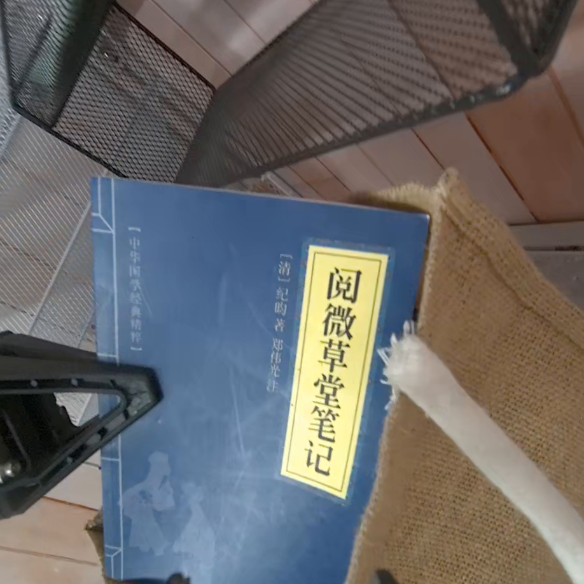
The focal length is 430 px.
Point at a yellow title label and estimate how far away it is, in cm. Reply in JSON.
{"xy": [342, 293], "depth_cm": 14.0}
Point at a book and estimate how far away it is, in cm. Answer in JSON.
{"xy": [253, 293], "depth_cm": 14.7}
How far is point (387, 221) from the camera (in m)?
0.131
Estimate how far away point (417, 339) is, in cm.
12.2
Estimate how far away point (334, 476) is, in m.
0.157
